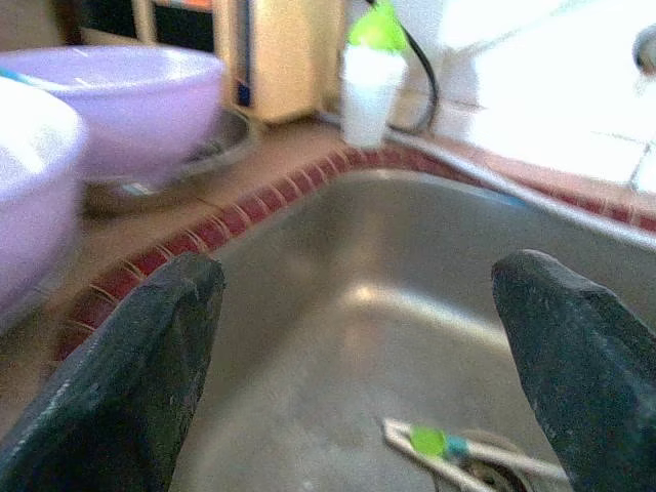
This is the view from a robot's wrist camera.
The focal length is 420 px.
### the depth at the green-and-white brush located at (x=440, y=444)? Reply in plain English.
Relative to the camera, the green-and-white brush located at (x=440, y=444) sits at a depth of 302 mm.

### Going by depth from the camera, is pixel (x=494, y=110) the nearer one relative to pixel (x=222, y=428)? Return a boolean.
false

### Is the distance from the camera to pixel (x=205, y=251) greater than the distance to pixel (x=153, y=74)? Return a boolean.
false

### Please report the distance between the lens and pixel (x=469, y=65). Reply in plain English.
The z-distance from the camera to pixel (x=469, y=65) is 389 mm.

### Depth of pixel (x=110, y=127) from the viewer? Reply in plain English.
Pixel (x=110, y=127) lies at roughly 206 mm from the camera.

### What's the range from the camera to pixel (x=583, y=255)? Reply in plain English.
The distance between the camera and pixel (x=583, y=255) comes out to 316 mm.

